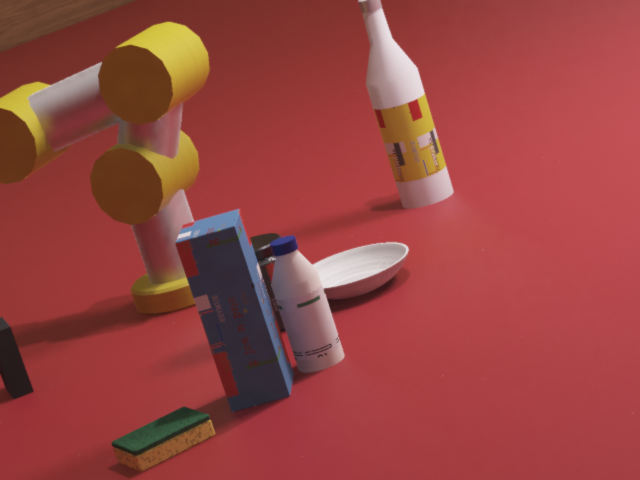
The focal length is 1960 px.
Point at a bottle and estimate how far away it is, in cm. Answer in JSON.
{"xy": [304, 308], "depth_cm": 220.7}
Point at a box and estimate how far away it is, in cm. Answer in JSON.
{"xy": [12, 364], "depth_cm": 246.9}
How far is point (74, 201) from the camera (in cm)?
354.7
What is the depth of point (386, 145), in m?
2.776
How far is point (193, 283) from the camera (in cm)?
213.9
